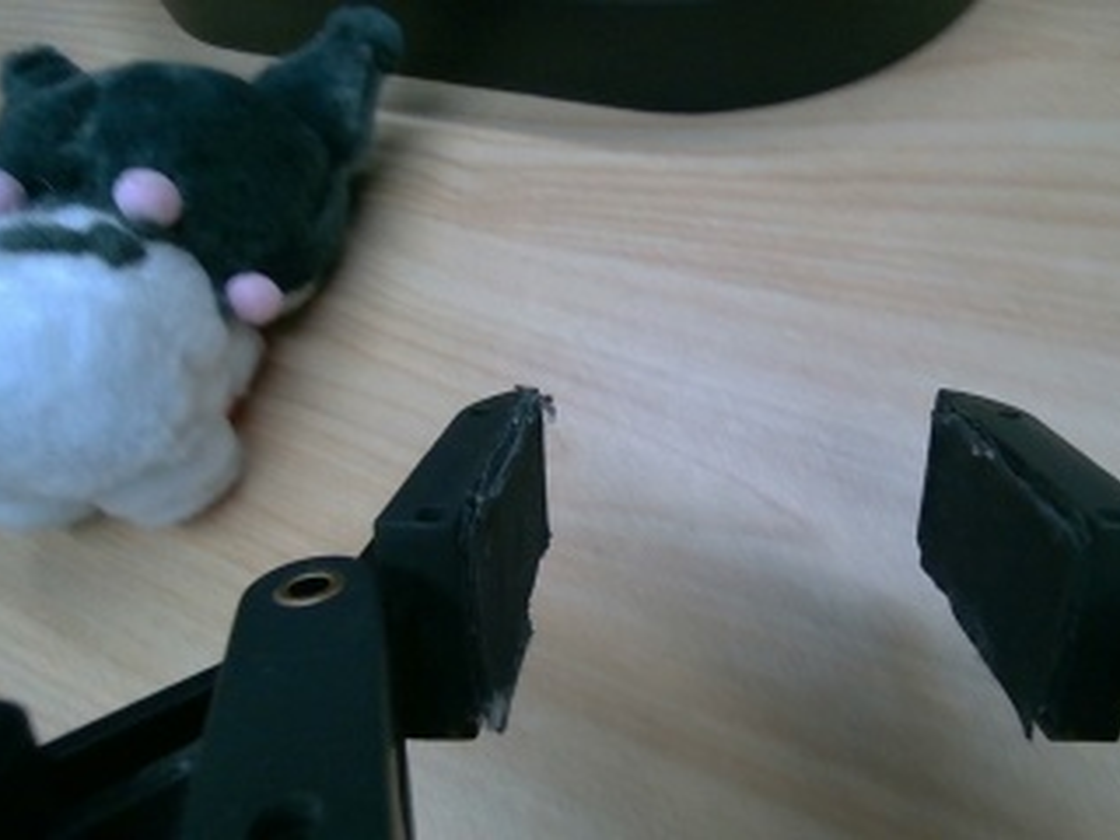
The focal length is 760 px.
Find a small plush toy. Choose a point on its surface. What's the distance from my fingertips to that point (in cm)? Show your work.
Where the fingertips would meet: pixel (734, 464), depth ≈ 11.2 cm
Small plush toy: pixel (152, 194), depth ≈ 13.8 cm
Ahead = object depth - fingertip depth = 13.8 - 11.2 = 2.6 cm
Right of the fingertips ≈ -10.4 cm
Down from the fingertips ≈ -4.8 cm
Distance = sqrt(ahead^2 + right^2 + down^2) = sqrt(2.6^2 + (-10.4)^2 + (-4.8)^2) = 11.7 cm
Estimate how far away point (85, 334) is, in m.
0.121
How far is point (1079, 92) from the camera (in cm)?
17.2
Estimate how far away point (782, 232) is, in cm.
16.5
